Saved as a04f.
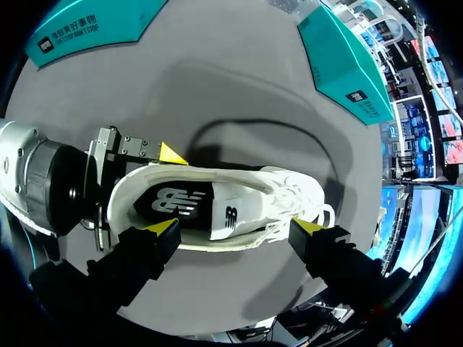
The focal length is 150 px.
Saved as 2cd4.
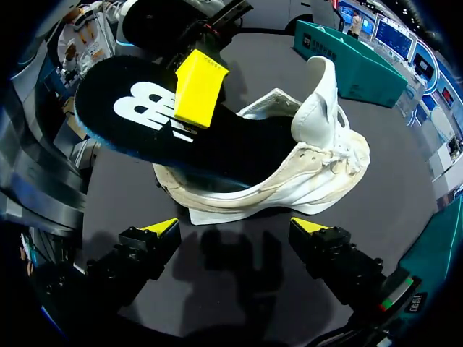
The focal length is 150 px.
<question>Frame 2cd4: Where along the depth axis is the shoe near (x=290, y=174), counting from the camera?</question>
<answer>~0.108 meters</answer>
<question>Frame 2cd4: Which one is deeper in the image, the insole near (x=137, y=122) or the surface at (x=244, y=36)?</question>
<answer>the surface at (x=244, y=36)</answer>
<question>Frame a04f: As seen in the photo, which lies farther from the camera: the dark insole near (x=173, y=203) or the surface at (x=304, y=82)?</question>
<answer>the surface at (x=304, y=82)</answer>
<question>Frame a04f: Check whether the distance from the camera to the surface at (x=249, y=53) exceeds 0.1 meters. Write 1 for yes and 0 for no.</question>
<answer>1</answer>
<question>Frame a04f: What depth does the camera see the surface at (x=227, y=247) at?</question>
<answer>~0.122 meters</answer>
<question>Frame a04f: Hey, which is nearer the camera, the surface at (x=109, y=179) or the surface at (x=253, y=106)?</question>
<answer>the surface at (x=109, y=179)</answer>
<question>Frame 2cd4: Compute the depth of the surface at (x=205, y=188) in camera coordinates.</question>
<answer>~0.122 meters</answer>
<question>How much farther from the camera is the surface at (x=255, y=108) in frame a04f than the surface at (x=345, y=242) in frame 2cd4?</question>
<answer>0.187 meters</answer>
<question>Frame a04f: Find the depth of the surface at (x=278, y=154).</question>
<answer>~0.257 meters</answer>
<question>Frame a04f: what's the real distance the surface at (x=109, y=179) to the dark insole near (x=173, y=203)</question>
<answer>~0.108 meters</answer>
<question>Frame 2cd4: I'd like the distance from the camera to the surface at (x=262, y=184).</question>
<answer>~0.109 meters</answer>
